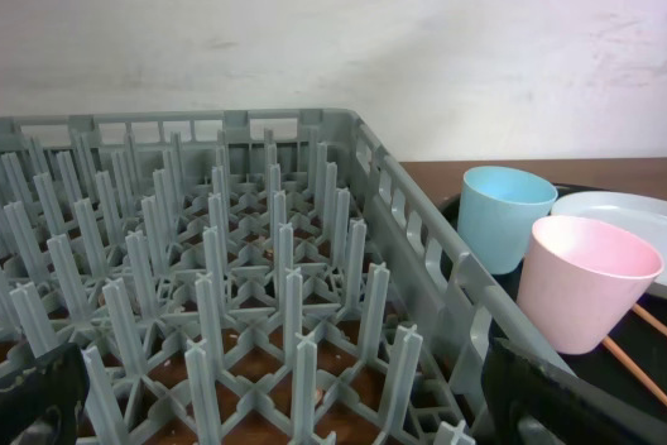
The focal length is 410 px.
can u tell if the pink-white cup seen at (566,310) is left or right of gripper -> right
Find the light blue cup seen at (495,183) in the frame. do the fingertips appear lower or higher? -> lower
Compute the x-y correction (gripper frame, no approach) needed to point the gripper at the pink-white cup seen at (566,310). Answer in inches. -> right: 8 inches, then down: 4 inches
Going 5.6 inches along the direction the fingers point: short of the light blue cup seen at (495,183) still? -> yes
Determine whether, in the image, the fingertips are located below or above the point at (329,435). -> above
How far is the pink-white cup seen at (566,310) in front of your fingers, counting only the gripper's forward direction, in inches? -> 6 inches
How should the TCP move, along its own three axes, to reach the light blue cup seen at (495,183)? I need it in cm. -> right: 20 centimeters, then down: 7 centimeters, then forward: 30 centimeters
